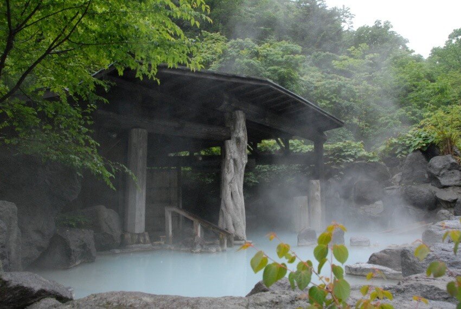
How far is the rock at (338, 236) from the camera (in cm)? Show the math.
Endpoints: (338, 229), (338, 244)
Actual size ≈ 32.2 cm
Apparent size = 244 − 229 = 15 px
Focal length ≈ 390 px
Distance = focal length × actual size ÷ apparent size = 390 × 32.2 ÷ 15 = 837.2 cm
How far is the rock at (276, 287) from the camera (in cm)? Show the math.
Endpoints: (245, 296), (300, 291)
Actual size ≈ 39.2 cm
Apparent size = √((300 − 245)² + (296 − 291)²) = 55 px
Distance = focal length × actual size ÷ apparent size = 390 × 39.2 ÷ 55 = 278.0 cm
